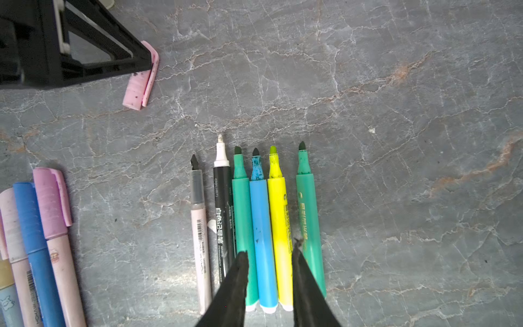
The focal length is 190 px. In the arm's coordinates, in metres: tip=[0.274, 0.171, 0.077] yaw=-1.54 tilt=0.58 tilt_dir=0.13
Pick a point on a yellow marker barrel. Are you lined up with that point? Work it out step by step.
Yellow marker barrel: pixel (282, 243)
Going straight down, the gripper lands at: (270, 233)
Gap right in the image ≈ 0.010 m
Gap up in the image ≈ -0.007 m
Image right, in the arm's axes = (cos(yaw), sin(yaw)) = (cos(-1.54), sin(-1.54)) = (0.031, -1.000)
Image up, in the arm's axes = (-sin(yaw), cos(yaw)) = (1.000, 0.031)
Move = gap right × image right + gap up × image up = 0.010 × (0.031, -1.000) + (-0.007) × (1.000, 0.031) = (-0.007, -0.010) m
Goal = tip + move = (0.274, 0.171) + (-0.007, -0.010) = (0.267, 0.161) m
Length of the move = √((-0.007)² + (-0.010)²) = 0.012 m
Lined up (within 0.02 m)? 0.012 < 0.02, so yes
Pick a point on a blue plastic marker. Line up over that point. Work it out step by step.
Blue plastic marker: pixel (267, 287)
Going straight down, the gripper lands at: (270, 233)
Gap right in the image ≈ -0.002 m
Gap up in the image ≈ -0.039 m
Image right, in the arm's axes = (cos(yaw), sin(yaw)) = (cos(-1.54), sin(-1.54)) = (0.031, -1.000)
Image up, in the arm's axes = (-sin(yaw), cos(yaw)) = (1.000, 0.031)
Move = gap right × image right + gap up × image up = -0.002 × (0.031, -1.000) + (-0.039) × (1.000, 0.031) = (-0.039, 0.001) m
Goal = tip + move = (0.274, 0.171) + (-0.039, 0.001) = (0.235, 0.172) m
Length of the move = √((-0.039)² + 0.001²) = 0.039 m
Already lined up (within 0.02 m)? 0.039 ≥ 0.02, so no
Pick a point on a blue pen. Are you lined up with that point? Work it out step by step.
Blue pen: pixel (48, 303)
Going straight down, the gripper lands at: (270, 233)
Gap right in the image ≈ -0.180 m
Gap up in the image ≈ -0.053 m
Image right, in the arm's axes = (cos(yaw), sin(yaw)) = (cos(-1.54), sin(-1.54)) = (0.031, -1.000)
Image up, in the arm's axes = (-sin(yaw), cos(yaw)) = (1.000, 0.031)
Move = gap right × image right + gap up × image up = -0.180 × (0.031, -1.000) + (-0.053) × (1.000, 0.031) = (-0.059, 0.178) m
Goal = tip + move = (0.274, 0.171) + (-0.059, 0.178) = (0.215, 0.349) m
Length of the move = √((-0.059)² + 0.178²) = 0.188 m
Lined up (within 0.02 m)? 0.188 ≥ 0.02, so no
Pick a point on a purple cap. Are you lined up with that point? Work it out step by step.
Purple cap: pixel (49, 183)
Going straight down, the gripper lands at: (270, 233)
Gap right in the image ≈ -0.189 m
Gap up in the image ≈ 0.036 m
Image right, in the arm's axes = (cos(yaw), sin(yaw)) = (cos(-1.54), sin(-1.54)) = (0.031, -1.000)
Image up, in the arm's axes = (-sin(yaw), cos(yaw)) = (1.000, 0.031)
Move = gap right × image right + gap up × image up = -0.189 × (0.031, -1.000) + 0.036 × (1.000, 0.031) = (0.030, 0.190) m
Goal = tip + move = (0.274, 0.171) + (0.030, 0.190) = (0.304, 0.361) m
Length of the move = √(0.030² + 0.190²) = 0.192 m
Lined up (within 0.02 m)? 0.192 ≥ 0.02, so no
